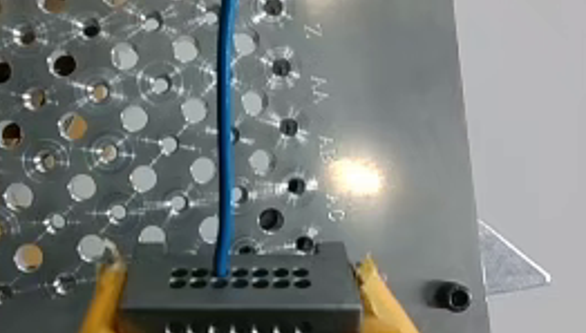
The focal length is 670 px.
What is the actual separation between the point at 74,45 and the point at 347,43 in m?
0.089

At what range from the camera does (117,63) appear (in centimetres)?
21.4

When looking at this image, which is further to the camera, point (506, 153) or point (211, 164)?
point (506, 153)

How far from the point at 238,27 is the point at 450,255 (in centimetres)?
10.6

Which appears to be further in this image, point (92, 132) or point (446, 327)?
point (446, 327)

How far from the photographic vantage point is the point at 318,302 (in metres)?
0.110

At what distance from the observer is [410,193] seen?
23.5 centimetres

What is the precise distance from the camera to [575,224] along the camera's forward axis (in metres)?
0.271

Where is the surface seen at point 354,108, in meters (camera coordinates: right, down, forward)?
(0.020, -0.019, 0.230)

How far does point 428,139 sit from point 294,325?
14.0 cm

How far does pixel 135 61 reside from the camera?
8.46 inches

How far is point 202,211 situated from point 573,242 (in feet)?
0.482

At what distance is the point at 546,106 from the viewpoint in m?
0.268

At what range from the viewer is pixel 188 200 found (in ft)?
0.716

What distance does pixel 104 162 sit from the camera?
0.699 feet

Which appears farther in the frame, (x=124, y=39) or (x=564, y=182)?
(x=564, y=182)

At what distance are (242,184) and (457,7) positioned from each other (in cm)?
10.6

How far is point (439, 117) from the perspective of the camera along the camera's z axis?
0.236m

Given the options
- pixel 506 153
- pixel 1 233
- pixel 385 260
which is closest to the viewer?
pixel 1 233

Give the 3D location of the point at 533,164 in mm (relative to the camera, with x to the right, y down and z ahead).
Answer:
(90, -1, 266)

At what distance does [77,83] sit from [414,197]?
0.119m

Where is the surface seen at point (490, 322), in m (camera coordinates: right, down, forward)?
(0.075, 0.060, 0.262)

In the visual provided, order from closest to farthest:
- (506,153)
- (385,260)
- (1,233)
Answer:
1. (1,233)
2. (385,260)
3. (506,153)
